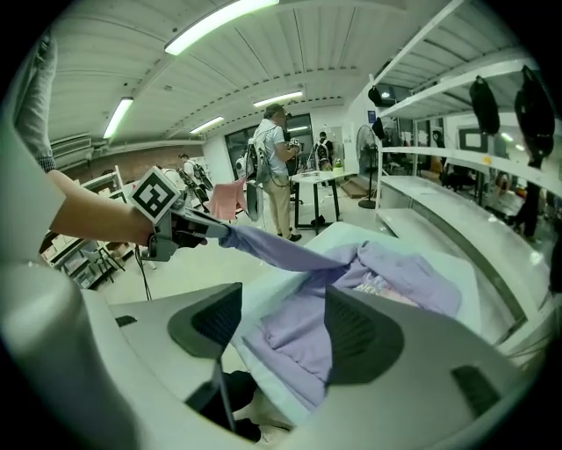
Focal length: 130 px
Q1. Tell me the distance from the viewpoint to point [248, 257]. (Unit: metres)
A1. 1.55 m

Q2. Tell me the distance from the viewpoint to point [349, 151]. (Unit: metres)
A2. 3.70 m

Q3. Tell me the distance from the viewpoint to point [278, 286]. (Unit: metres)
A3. 0.37 m

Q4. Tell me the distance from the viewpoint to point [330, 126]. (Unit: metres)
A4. 3.60 m

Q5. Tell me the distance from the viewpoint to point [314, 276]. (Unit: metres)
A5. 0.36 m

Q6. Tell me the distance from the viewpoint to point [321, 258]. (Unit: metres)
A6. 0.31 m

